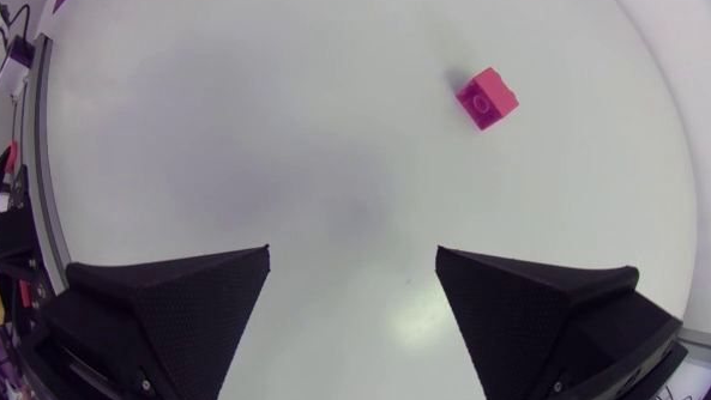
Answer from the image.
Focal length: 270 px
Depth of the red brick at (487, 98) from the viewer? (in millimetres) ~153mm
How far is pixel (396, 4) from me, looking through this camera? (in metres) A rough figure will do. ~0.18m
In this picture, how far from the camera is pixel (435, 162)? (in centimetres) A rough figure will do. ~17cm
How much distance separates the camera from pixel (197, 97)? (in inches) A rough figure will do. ~7in
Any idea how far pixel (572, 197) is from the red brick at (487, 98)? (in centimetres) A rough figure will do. ~12cm
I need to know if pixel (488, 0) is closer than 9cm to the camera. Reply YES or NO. NO
